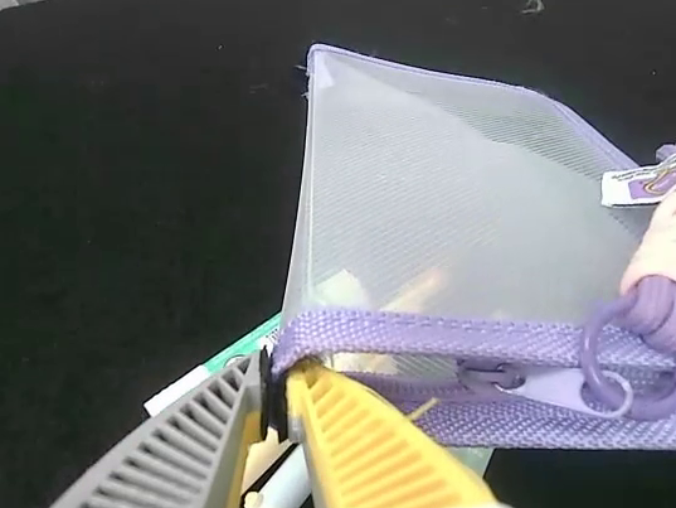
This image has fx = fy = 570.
point column 604, row 372 distance from viewpoint	12 cm
point column 338, row 416 distance from lens	10 cm
less depth (point column 105, row 100 vs point column 76, row 315)	point column 76, row 315
distance from camera to point column 400, row 497	8 cm
point column 338, row 416 → point column 105, row 100 length	29 cm
